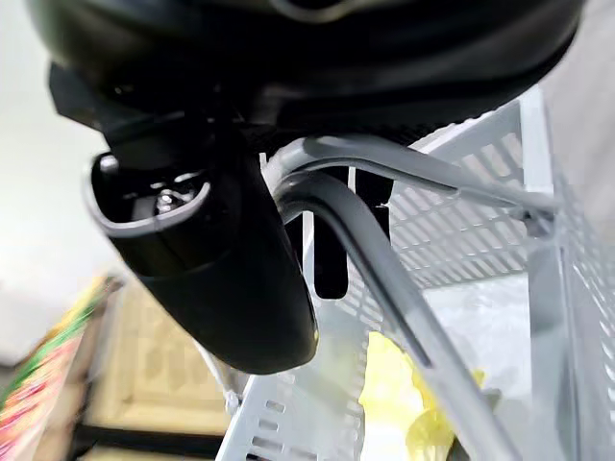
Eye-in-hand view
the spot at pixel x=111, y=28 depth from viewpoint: 1.6 in
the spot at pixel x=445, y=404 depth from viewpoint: 3.4 in
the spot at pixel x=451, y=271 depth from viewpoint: 13.8 in
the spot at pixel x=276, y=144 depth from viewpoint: 2.8 in
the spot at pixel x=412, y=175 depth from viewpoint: 3.5 in
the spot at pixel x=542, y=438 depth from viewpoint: 4.4 in
